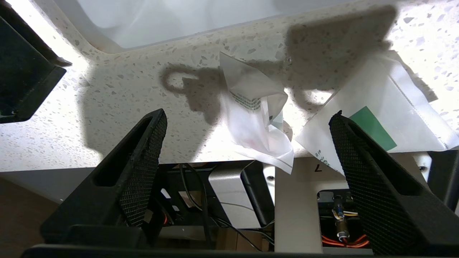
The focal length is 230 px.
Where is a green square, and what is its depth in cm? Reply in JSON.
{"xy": [372, 127], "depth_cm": 13.6}
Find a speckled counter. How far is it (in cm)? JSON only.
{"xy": [143, 89], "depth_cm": 17.8}
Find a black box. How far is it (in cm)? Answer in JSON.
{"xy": [21, 82], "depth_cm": 13.8}
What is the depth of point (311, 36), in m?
0.129
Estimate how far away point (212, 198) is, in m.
0.393
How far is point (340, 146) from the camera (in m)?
0.111
